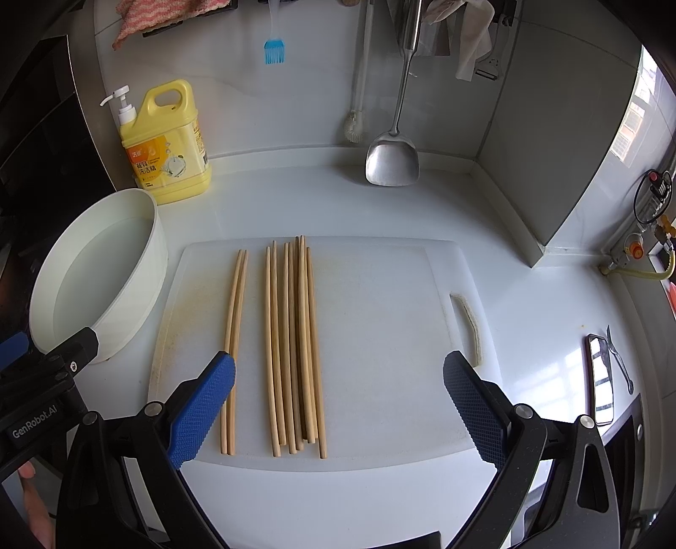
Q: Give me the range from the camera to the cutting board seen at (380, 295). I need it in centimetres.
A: 29.4 centimetres.
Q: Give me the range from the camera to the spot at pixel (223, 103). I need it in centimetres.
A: 33.1 centimetres.
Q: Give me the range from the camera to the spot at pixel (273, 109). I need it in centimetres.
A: 36.3 centimetres.
